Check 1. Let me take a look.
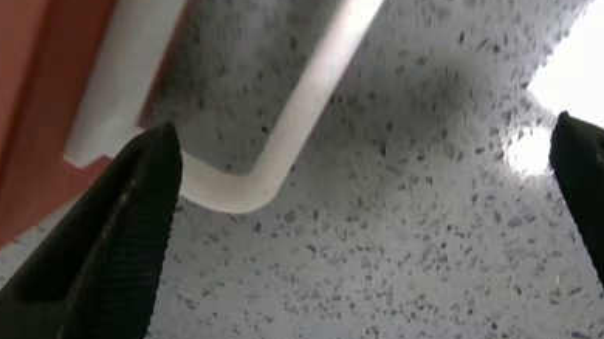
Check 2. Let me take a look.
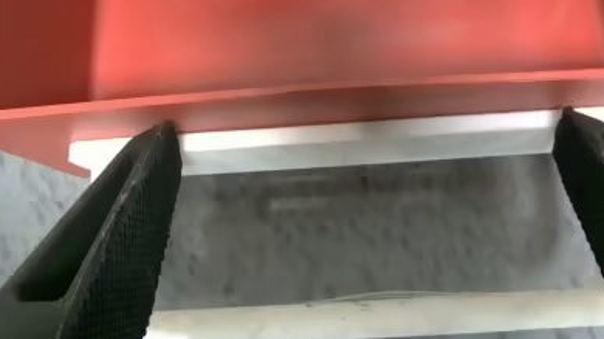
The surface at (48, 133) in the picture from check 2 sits 12.2 centimetres from the camera.
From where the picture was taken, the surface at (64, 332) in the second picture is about 6.8 centimetres away.
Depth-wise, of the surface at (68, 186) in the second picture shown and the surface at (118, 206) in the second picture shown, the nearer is the surface at (118, 206) in the second picture shown.
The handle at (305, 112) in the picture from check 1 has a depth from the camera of 13.1 centimetres.
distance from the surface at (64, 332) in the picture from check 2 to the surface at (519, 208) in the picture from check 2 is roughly 14.9 centimetres
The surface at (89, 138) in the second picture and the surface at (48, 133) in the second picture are 0.9 centimetres apart.
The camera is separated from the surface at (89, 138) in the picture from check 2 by 12.8 centimetres.
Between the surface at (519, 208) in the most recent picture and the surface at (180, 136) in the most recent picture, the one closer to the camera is the surface at (180, 136) in the most recent picture.
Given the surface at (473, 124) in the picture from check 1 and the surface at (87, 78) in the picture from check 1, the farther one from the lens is the surface at (473, 124) in the picture from check 1.
